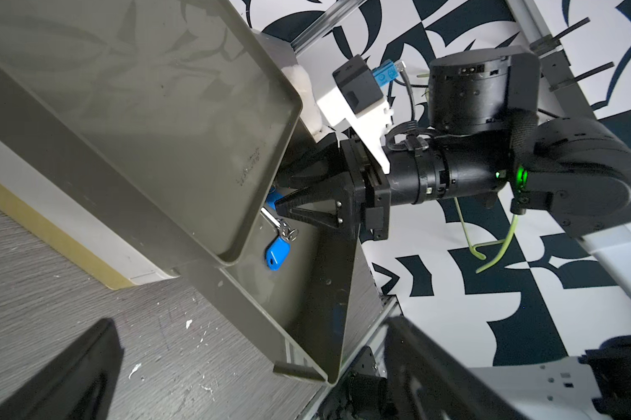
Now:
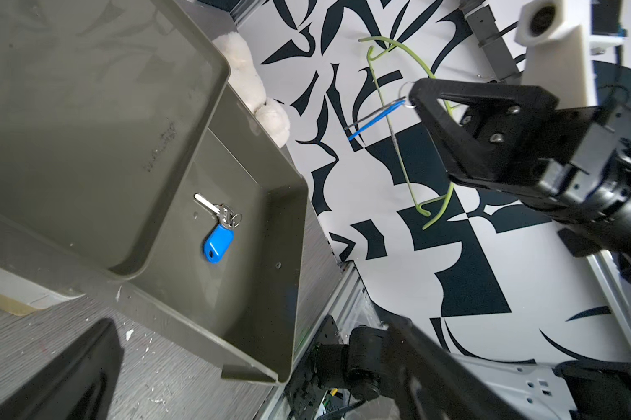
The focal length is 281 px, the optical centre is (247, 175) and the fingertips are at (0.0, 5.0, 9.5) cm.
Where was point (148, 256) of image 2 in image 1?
[241, 250]
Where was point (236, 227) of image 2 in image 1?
[292, 241]
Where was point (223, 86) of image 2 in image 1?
[297, 119]
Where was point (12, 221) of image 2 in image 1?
[157, 203]
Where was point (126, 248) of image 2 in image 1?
[227, 241]
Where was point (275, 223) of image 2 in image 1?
[328, 243]
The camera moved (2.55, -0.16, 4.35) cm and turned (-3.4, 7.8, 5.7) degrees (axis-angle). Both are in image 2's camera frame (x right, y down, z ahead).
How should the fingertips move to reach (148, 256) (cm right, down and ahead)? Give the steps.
Match in image 1: (241, 250)
Lens distortion: small
With the camera's turn undone = (241, 250) rotated by (3.4, -7.8, -5.7) degrees = (209, 235)
Parallax in x = 209 - 148 = 61 px
Pixels from centre = 209 - 247 = -38 px
Depth = (focal length * move right - pixels from centre * move ahead) / parallax = (281 * 2.55 - (-38) * 4.35) / 61 = (716.55 - (-165.3)) / 61 = 881.85 / 61 = 14.5 cm
Right of the camera ~ -5.1 cm
Down from the camera ~ 3.9 cm
Offset = (right, down, depth) - fingertips = (-5.1, 3.9, 14.5) - (0.0, 5.0, 9.5) = (-5.1, -1.1, 5.0) cm
Would the fingertips close on that exact spot? no
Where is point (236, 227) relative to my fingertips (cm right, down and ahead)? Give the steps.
Match in image 1: (292, 241)
Lens distortion: small
With the camera's turn undone = (292, 241) rotated by (3.4, -7.8, -5.7) degrees = (258, 220)
Parallax in x = 258 - 236 = 22 px
Pixels from centre = 258 - 247 = 11 px
Depth = (focal length * move right - pixels from centre * move ahead) / parallax = (281 * 2.55 - 11 * 4.35) / 22 = (716.55 - 47.85) / 22 = 668.7 / 22 = 30.4 cm
Right of the camera ~ -1.2 cm
Down from the camera ~ 5.3 cm
Offset = (right, down, depth) - fingertips = (-1.2, 5.3, 30.4) - (0.0, 5.0, 9.5) = (-1.2, 0.3, 20.9) cm
Would the fingertips close on that exact spot? no
